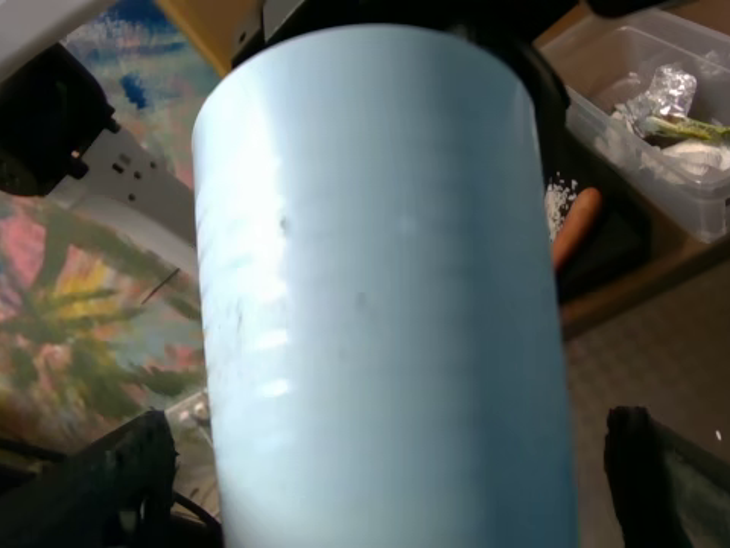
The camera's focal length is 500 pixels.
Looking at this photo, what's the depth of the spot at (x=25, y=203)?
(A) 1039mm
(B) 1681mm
(A) 1039mm
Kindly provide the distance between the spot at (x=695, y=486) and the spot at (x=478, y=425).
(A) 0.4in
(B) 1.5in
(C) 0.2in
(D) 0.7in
(B) 1.5in
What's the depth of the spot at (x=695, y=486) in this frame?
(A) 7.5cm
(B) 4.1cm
(A) 7.5cm
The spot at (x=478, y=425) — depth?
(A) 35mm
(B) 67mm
(B) 67mm
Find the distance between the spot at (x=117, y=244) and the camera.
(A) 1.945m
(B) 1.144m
(B) 1.144m
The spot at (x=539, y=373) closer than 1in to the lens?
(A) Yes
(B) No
(B) No
